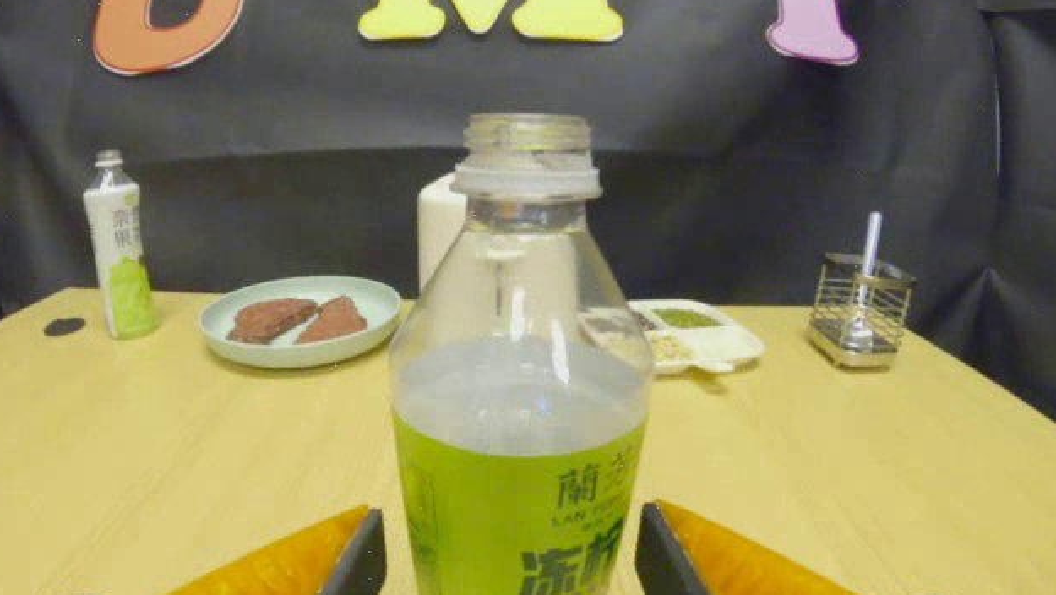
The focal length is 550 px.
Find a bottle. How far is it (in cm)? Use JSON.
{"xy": [524, 364], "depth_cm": 11.1}
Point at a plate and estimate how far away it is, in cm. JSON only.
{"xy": [276, 355], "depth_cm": 41.2}
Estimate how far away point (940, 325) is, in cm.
70.4
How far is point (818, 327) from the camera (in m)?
0.482
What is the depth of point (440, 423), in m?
0.112
